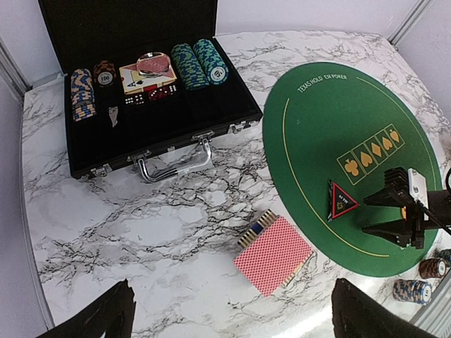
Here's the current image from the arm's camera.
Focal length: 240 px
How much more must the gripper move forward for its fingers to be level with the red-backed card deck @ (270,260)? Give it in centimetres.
14 centimetres.
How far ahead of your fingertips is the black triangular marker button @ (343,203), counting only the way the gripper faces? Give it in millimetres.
243 millimetres.
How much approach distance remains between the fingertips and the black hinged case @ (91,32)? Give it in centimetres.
30 centimetres.
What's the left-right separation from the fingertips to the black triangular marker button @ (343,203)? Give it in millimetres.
Right: 185 millimetres.
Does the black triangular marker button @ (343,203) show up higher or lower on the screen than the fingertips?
Higher.
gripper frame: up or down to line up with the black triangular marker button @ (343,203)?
Down.
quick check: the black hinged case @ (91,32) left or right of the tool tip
Left.
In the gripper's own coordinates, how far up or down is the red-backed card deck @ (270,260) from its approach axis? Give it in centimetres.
Down: 12 centimetres.
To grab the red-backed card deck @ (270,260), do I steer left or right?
Right.
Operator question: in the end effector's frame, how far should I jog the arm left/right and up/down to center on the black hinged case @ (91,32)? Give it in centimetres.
Left: 22 centimetres, up: 17 centimetres.
